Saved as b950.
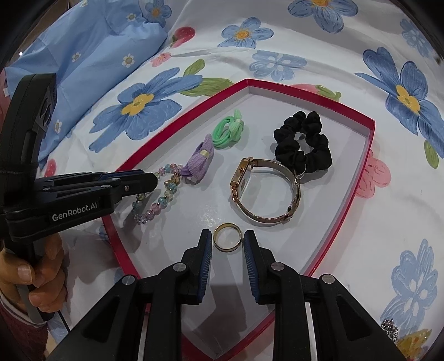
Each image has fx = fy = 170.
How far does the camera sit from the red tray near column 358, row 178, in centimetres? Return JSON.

{"value_cm": 10.7}

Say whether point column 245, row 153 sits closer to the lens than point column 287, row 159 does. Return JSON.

{"value": false}

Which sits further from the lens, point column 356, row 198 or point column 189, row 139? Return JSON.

{"value": "point column 189, row 139"}

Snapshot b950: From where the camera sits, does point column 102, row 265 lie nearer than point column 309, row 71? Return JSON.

{"value": true}

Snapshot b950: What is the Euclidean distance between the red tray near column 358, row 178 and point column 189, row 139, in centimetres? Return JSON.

{"value_cm": 19.3}

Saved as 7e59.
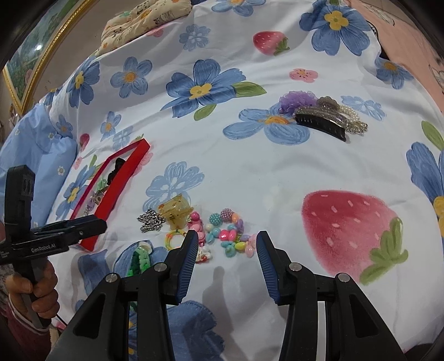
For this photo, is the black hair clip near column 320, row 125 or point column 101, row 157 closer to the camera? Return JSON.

{"value": "black hair clip near column 320, row 125"}

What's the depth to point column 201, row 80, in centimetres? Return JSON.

{"value_cm": 47.4}

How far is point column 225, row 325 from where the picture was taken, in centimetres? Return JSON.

{"value_cm": 10.7}

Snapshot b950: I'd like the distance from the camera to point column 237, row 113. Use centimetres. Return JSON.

{"value_cm": 19.4}

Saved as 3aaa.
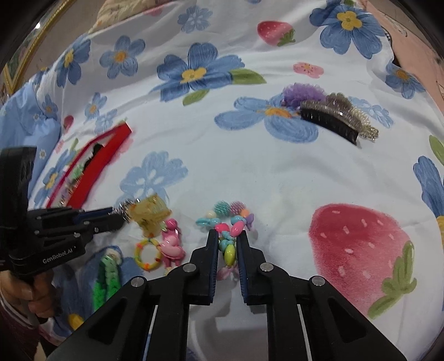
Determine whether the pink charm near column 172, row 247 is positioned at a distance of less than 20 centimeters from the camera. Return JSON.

{"value": true}

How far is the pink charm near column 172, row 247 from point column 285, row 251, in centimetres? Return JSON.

{"value_cm": 8.9}

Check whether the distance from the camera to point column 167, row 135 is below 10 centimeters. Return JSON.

{"value": false}

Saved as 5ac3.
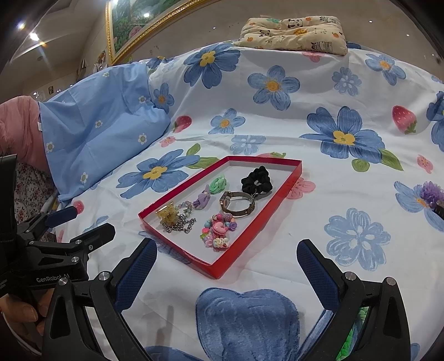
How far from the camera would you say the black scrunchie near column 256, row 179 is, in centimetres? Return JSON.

{"value_cm": 34.2}

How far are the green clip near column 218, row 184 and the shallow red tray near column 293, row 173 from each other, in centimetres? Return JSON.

{"value_cm": 15.9}

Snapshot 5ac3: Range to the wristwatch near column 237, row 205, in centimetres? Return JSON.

{"value_cm": 30.3}

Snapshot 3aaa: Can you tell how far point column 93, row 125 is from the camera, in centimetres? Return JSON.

{"value_cm": 42.3}

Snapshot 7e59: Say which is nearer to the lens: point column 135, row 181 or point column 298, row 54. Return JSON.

{"value": "point column 135, row 181"}

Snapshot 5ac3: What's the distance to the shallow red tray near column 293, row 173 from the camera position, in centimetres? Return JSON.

{"value_cm": 30.2}

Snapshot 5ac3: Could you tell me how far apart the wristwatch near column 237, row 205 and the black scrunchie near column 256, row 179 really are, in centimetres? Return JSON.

{"value_cm": 7.4}

